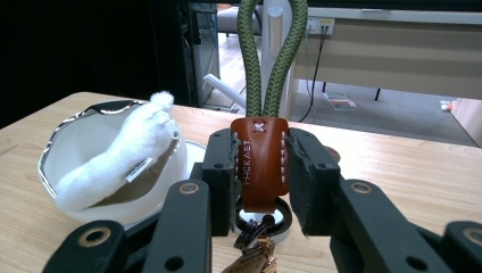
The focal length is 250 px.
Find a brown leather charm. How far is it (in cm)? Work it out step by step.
Pixel: (259, 132)
Edge pixels: (259, 117), (259, 212)
Apparent size = 212 - 117 = 95 px
Actual size: about 3.3 cm
Distance from the camera = focal length * actual size / apparent size = 250 * 3.3 / 95 = 8.7 cm
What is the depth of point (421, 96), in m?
1.965
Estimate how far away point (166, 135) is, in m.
0.220
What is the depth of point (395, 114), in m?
1.729
